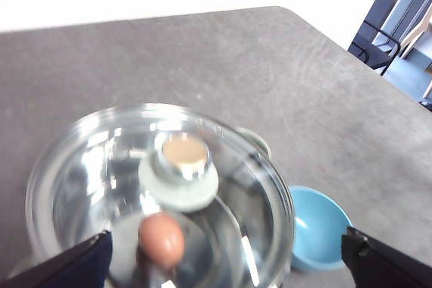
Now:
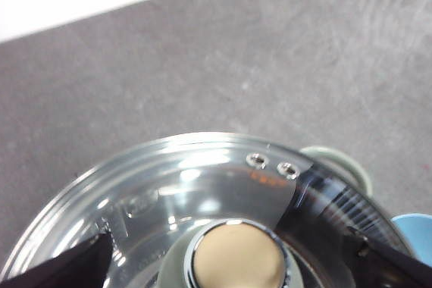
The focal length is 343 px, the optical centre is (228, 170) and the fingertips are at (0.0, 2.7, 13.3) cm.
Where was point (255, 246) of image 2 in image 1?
[193, 148]
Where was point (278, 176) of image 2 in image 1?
[213, 133]
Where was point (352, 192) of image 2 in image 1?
[258, 152]
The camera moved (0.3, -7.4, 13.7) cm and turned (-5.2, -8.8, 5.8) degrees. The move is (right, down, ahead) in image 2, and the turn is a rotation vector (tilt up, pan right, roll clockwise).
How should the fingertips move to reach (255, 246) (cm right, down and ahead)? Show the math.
Match in image 1: (193, 148)
Lens distortion: small
Corrected for the turn = (193, 148) rotated by (5.2, 8.8, -5.8) degrees = (242, 118)
Disparity in y = 118 − 246 = -128 px
Pixels from centre = 118 − 170 = -52 px
Depth = (focal length × move down − pixels from centre × move ahead) / disparity = (343 × (-7.4) − (-52) × 13.7) / (-128) = (-2538.2 − (-712.4)) / (-128) = -1825.8 / (-128) = 14.3 cm
Right of the camera = (x − centre x) × depth / focal length = (255 − 228) × 14.3 / 343 = 1.1 cm
Down from the camera = (y − centre y) × depth / focal length = (246 − 170) × 14.3 / 343 = 3.2 cm
From the fingertips = (right, down, depth) − fingertips = (1.1, 3.2, 14.3) − (0.0, 2.7, 13.3) = (1.1, 0.5, 1.0) cm
Between the fingers? maybe
